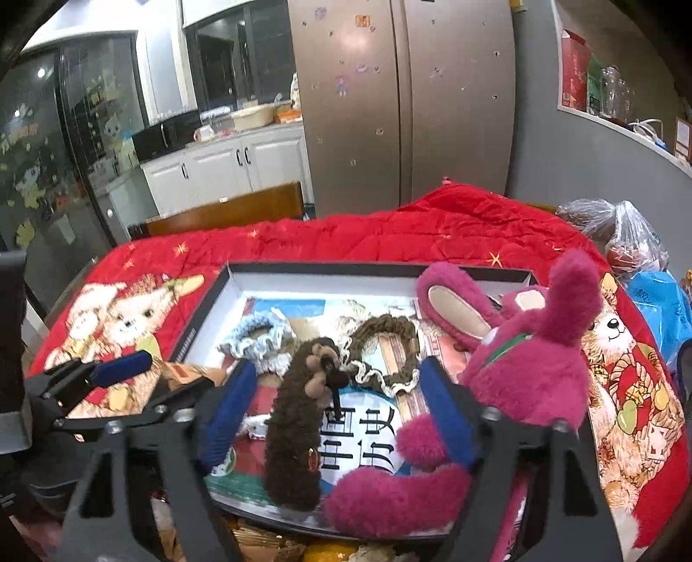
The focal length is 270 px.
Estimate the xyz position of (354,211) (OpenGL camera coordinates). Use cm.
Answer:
(7.5, 35.8, -118.4)

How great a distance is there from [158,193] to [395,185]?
168.9cm

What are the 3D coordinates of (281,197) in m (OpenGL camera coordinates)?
(-0.110, 0.177, -0.484)

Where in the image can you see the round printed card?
[368,432]

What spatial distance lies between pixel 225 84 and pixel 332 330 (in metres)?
2.17

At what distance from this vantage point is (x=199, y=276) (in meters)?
0.31

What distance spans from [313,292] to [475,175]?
3.511 ft

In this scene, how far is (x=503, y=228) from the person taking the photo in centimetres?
32.1

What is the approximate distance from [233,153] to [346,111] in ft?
2.82

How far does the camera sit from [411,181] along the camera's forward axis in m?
1.05

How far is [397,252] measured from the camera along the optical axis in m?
0.31

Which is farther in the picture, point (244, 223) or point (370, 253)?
point (244, 223)

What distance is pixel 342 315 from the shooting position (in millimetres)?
236

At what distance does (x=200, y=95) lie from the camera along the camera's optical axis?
1.46 m

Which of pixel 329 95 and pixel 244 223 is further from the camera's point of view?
pixel 329 95

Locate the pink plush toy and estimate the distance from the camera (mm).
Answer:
(532, 371), 92 mm

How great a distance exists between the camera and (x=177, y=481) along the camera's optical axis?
4.3cm

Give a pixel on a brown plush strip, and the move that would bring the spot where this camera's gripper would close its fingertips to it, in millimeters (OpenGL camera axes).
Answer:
(294, 432), offset (-25, -40, 4)

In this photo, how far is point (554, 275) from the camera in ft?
0.31

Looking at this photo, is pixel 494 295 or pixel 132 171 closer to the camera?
pixel 494 295
